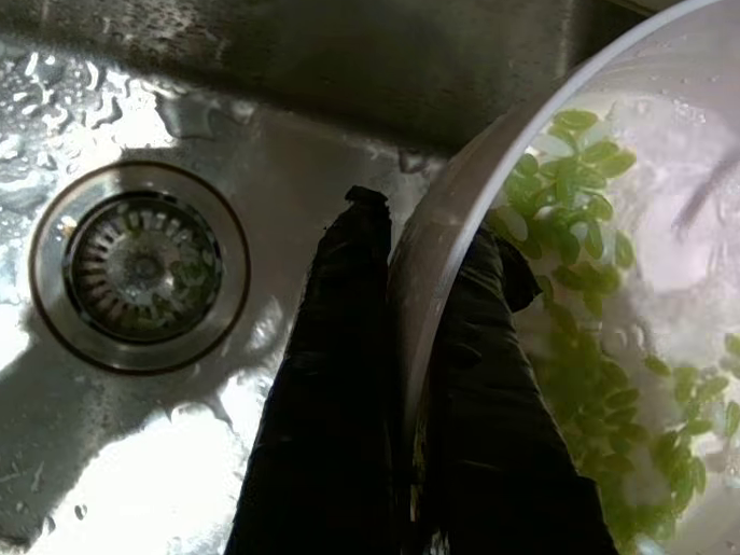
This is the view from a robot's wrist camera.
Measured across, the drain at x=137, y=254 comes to 12.2 cm.
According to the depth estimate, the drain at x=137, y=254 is 41.4 cm from the camera.
